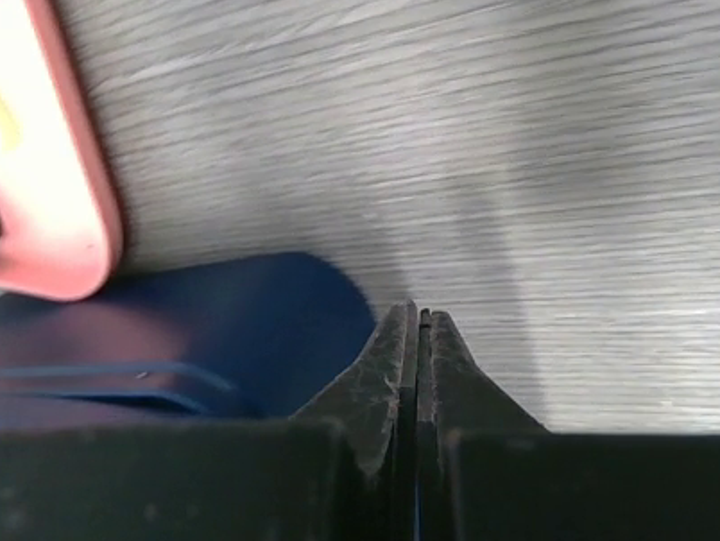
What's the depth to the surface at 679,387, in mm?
Looks like 172mm.
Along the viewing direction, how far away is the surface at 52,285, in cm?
Looks like 24.8cm.
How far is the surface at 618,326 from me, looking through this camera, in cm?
It's about 17.1cm away.
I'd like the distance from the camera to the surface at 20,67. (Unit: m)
Roughly 0.213m.
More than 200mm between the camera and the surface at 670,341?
No
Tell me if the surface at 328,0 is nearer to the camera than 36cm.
Yes
